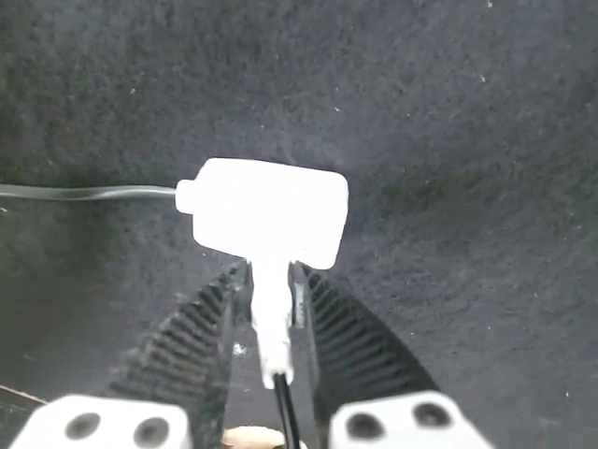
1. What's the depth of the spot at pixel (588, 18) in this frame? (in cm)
11.1
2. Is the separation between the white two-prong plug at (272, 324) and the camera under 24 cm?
yes
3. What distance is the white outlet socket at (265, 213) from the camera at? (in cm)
13.6
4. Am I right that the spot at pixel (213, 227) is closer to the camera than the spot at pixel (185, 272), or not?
yes
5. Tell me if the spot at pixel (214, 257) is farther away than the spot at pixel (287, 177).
yes
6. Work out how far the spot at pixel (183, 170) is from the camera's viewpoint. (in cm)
14.8
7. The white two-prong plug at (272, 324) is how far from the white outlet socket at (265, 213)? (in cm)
3.5
